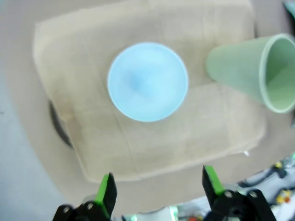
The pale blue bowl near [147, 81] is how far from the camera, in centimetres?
26.3 cm
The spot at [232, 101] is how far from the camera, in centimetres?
32.0 cm
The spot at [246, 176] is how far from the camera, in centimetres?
43.8 cm
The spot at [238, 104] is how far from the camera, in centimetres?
32.3 cm
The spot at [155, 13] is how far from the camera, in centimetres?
24.5 cm
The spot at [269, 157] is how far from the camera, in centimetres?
43.3 cm
